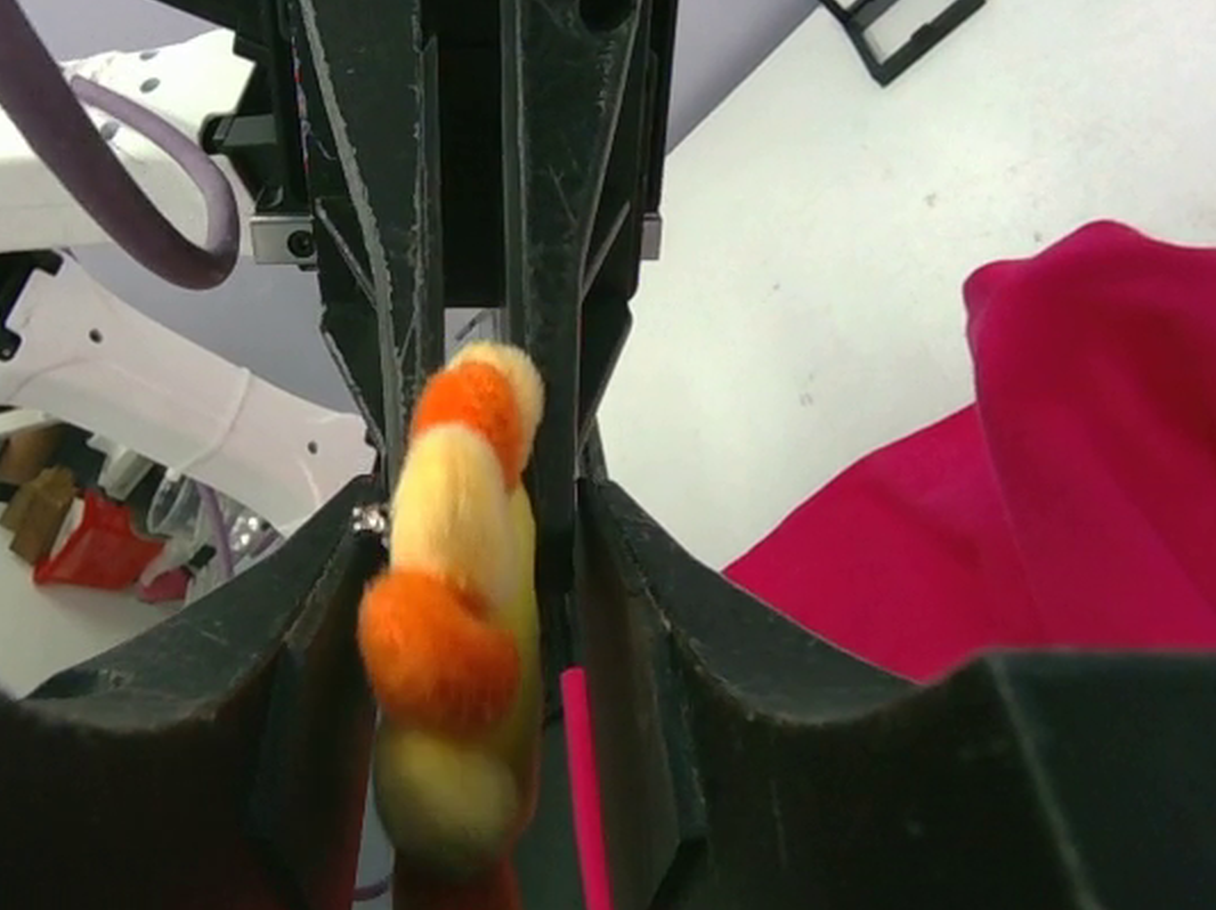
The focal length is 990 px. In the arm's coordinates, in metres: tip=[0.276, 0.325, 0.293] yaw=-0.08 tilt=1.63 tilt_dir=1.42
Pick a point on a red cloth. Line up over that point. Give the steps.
Red cloth: at (1196, 482)
Spot straight below the gripper: (481, 493)
Error right in the image ≈ 0.057 m
Error up in the image ≈ 0.077 m
Image right, in the arm's axes = (cos(yaw), sin(yaw)) = (cos(-0.08), sin(-0.08)) = (0.997, -0.080)
Image up, in the arm's axes = (-sin(yaw), cos(yaw)) = (0.080, 0.997)
Move = error right · image right + error up · image up = 0.057 · (0.997, -0.080) + 0.077 · (0.080, 0.997) = (0.063, 0.072) m
New position = tip + move = (0.276, 0.325) + (0.063, 0.072) = (0.339, 0.397) m
Length of the move = √(0.063² + 0.072²) = 0.096 m
Lined up before moving (within 0.02 m)? 0.096 ≥ 0.02, so no
